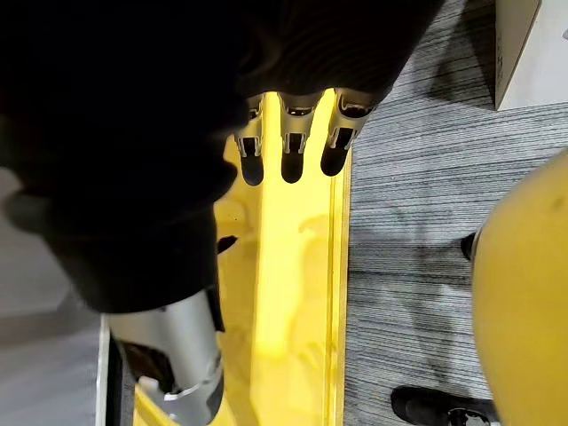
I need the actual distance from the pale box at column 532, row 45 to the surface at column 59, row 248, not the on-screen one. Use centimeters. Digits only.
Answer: 49.9
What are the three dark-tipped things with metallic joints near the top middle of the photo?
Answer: They look like fingers of a robotic hand.
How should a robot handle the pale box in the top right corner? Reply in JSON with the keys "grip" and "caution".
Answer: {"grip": "hold it by two opposite sides with light, even pressure", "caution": "check how heavy it is before lifting, and avoid crushing the sides"}
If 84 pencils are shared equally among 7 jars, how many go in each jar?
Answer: Each jar gets 12 pencils.
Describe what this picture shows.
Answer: A black and silver robotic hand is seen close up above a bright yellow surface, with grey streaked flooring beside it and a rounded yellow shape at the right edge.
